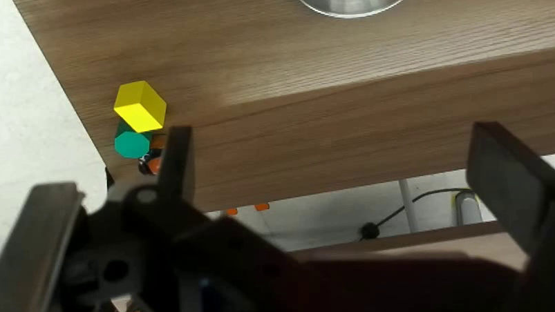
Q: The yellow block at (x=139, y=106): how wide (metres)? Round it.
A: 0.04 m.
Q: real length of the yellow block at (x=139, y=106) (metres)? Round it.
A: 0.06 m.
